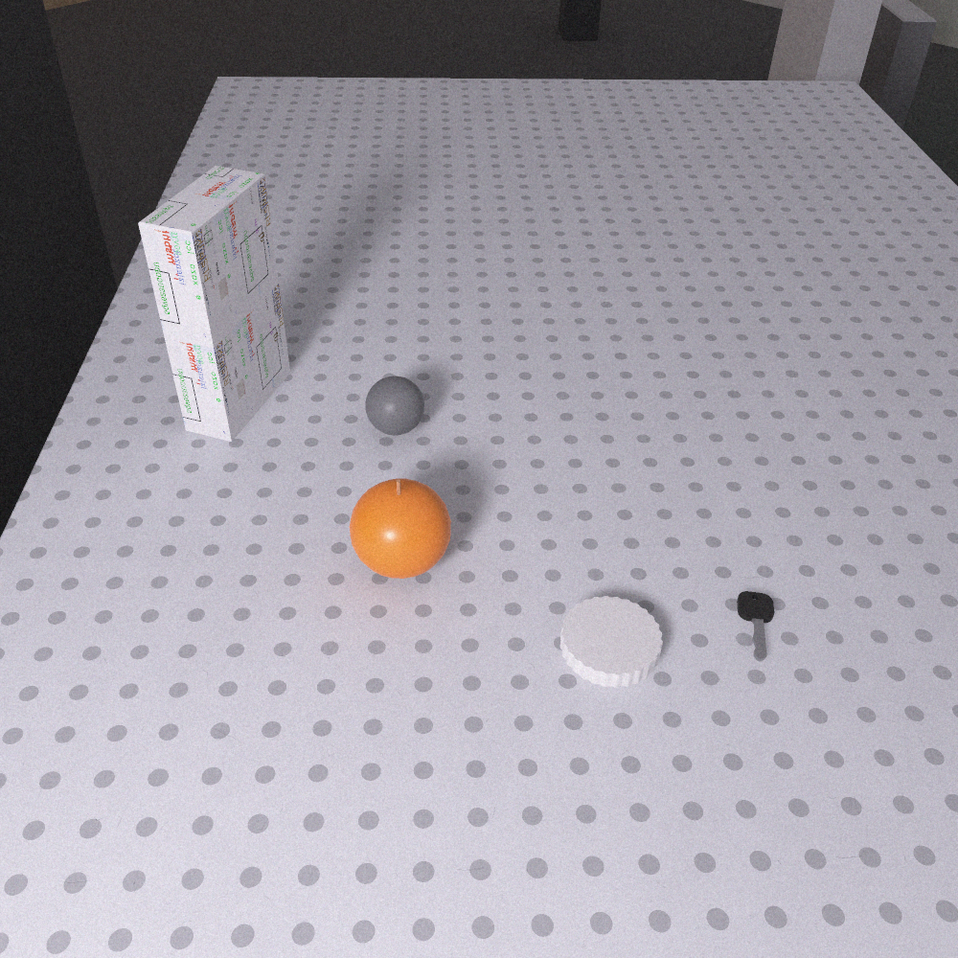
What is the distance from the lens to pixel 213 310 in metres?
0.62

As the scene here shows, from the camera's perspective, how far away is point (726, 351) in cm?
79.2

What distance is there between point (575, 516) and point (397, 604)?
0.14m

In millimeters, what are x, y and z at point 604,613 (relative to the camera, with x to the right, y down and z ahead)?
(73, 79, 559)

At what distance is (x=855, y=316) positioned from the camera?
2.749ft

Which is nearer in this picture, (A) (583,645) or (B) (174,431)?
(A) (583,645)

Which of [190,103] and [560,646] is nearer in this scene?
[560,646]

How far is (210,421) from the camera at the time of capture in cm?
68.2

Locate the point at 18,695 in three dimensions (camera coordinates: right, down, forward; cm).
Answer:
(-25.1, 11.9, 52.1)

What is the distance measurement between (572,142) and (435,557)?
716 millimetres

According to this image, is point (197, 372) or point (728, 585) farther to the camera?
point (197, 372)

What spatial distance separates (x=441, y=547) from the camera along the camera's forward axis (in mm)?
571

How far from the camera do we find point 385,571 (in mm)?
569

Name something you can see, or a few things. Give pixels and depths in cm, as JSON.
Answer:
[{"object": "box", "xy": [218, 299], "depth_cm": 62.7}, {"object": "key", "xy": [757, 616], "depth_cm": 57.0}]

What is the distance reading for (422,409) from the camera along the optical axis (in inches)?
26.96

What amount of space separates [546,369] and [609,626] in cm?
27.7

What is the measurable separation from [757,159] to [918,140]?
197.9 centimetres

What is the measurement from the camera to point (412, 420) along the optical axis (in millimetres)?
678
